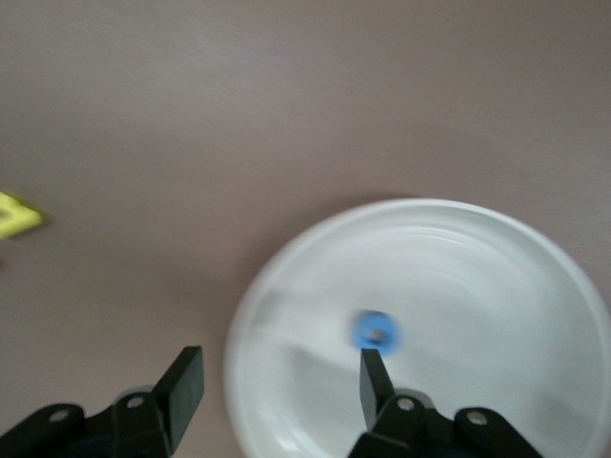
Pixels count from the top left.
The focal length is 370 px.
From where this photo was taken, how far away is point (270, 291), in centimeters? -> Roughly 19.7 centimeters from the viewpoint.
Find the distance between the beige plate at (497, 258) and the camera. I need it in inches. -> 7.8 inches, roughly.
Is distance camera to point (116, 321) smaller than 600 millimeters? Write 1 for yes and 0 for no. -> 1
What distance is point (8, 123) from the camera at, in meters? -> It's 0.220 meters away.
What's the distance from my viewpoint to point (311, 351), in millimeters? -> Approximately 217 millimeters.
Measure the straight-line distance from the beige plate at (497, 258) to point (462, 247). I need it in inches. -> Close to 0.8 inches.
